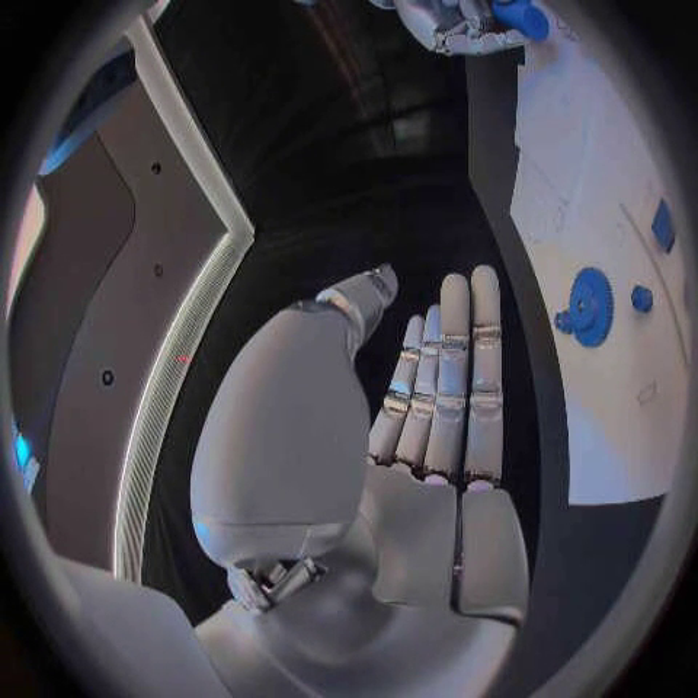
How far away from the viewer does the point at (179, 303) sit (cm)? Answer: 113.7 centimeters
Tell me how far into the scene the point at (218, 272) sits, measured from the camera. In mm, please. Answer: 1289 millimeters
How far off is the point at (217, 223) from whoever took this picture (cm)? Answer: 132.8 centimeters
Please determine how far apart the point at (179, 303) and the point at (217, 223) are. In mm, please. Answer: 636 millimeters
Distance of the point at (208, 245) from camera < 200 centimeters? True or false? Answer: true
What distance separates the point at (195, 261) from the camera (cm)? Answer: 121.9 centimeters
